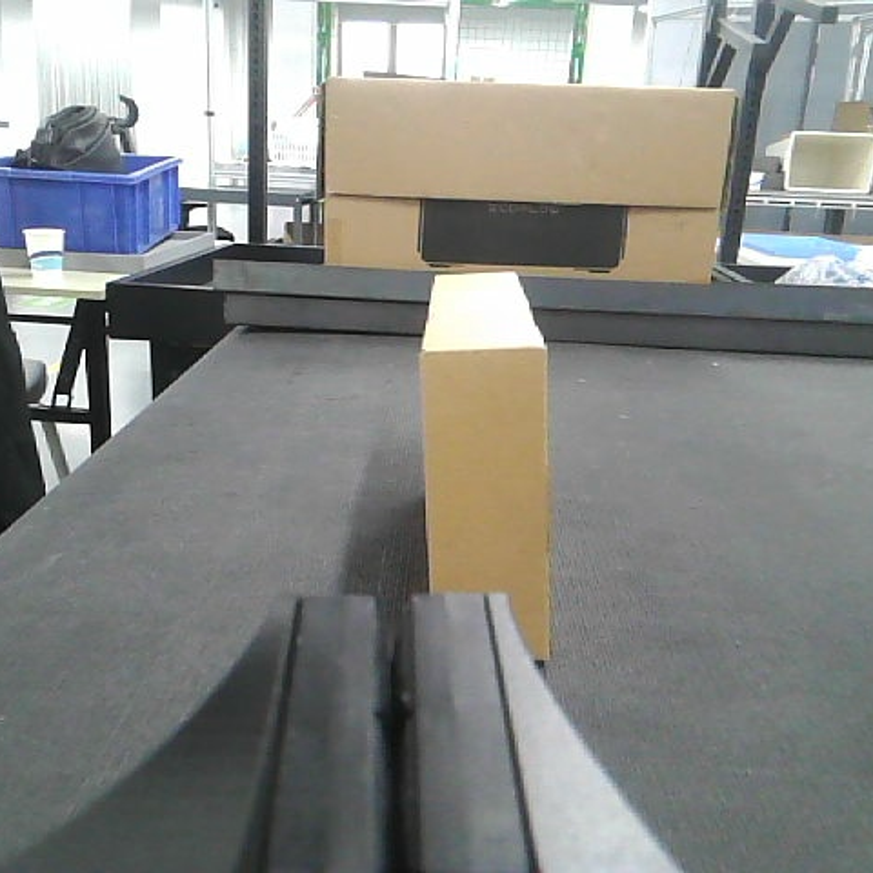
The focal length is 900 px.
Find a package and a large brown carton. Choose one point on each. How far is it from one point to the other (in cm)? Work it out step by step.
Package: pixel (564, 180), depth ≈ 102.8 cm
Large brown carton: pixel (482, 350), depth ≈ 38.7 cm
Offset across the image ≈ 28.6 cm
Depth offset = 102.8 - 38.7 = 64.1 cm
Straight-line distance = √(offset across the image² + depth offset²) = √(28.6² + 64.1²) = 70.2 cm
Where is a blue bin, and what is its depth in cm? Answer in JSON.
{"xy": [115, 213], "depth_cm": 190.3}
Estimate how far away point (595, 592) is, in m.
0.481
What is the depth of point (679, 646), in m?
0.432
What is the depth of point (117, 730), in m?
0.367
